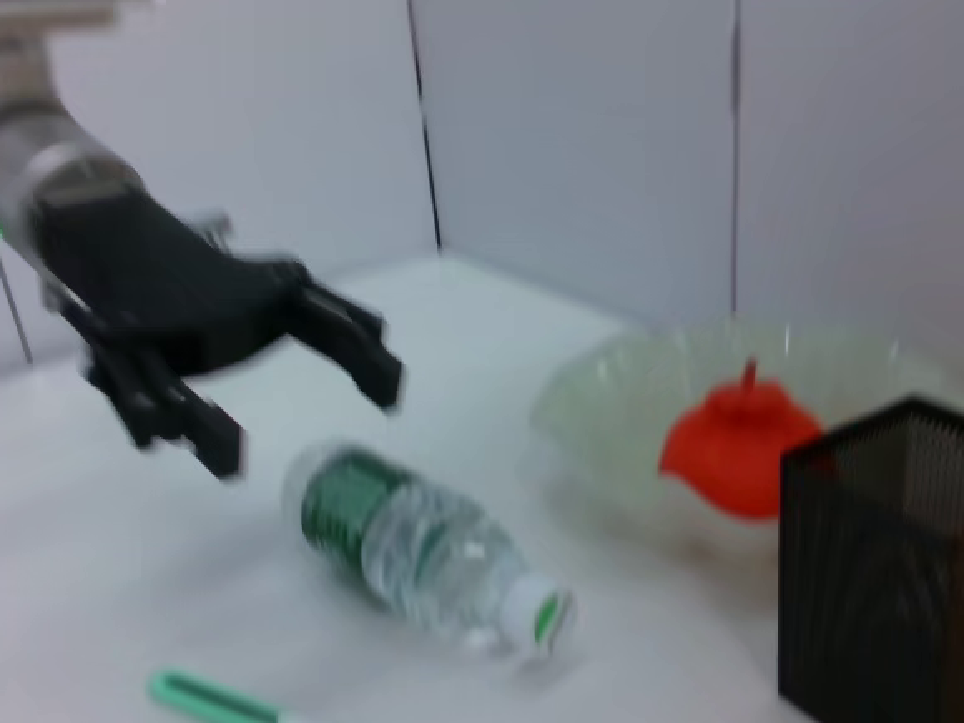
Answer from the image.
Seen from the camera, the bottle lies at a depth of 45.0 cm.
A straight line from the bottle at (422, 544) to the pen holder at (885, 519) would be 19.6 cm long.
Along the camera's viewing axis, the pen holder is 32.9 cm out.
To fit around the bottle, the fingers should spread 6.1 cm.
